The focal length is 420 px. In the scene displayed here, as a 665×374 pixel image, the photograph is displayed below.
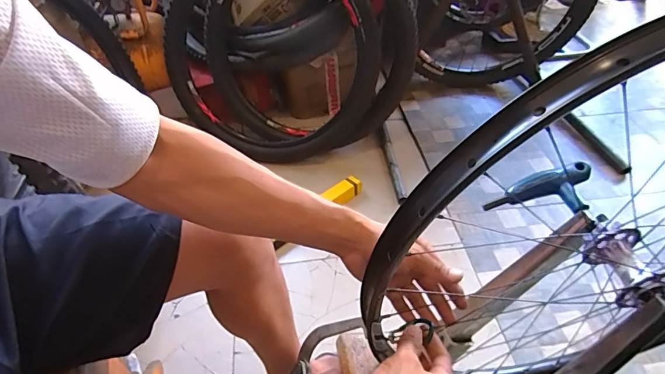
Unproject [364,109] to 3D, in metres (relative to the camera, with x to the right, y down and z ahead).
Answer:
(0.100, -0.243, 1.320)

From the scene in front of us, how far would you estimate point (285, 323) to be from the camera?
68.9cm

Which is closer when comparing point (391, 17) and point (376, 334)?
point (376, 334)

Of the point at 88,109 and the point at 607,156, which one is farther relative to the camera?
the point at 607,156

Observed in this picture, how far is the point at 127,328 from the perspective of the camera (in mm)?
504

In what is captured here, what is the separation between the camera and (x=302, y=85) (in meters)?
1.449

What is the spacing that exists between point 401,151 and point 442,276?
38.33 inches

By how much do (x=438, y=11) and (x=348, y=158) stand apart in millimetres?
721

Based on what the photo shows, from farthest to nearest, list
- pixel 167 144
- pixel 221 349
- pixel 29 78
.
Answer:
pixel 221 349 > pixel 167 144 > pixel 29 78

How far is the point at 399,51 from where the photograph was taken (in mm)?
1278

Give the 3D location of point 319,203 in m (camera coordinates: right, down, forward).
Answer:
(-0.014, 0.018, 0.458)

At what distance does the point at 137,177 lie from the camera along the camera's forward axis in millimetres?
378

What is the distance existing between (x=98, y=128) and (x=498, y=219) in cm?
108.9

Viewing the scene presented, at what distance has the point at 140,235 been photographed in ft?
1.626

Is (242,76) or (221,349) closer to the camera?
(221,349)

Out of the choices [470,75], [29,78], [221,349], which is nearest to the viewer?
[29,78]

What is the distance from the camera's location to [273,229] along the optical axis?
0.445 m

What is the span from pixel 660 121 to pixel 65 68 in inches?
72.13

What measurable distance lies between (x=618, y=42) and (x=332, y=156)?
1.107 meters

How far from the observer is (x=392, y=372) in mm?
391

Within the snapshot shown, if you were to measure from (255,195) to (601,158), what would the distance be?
4.367 feet

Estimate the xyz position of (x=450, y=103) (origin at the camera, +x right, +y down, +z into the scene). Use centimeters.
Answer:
(45.2, -32.0, 160.4)

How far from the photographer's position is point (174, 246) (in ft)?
1.648
